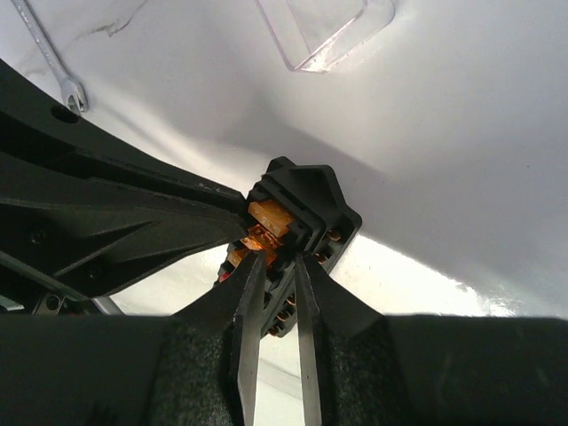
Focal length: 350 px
> After going 0.07 m forward, am I still short of the chrome wrench located at <74, 95>? Reply YES or NO.
YES
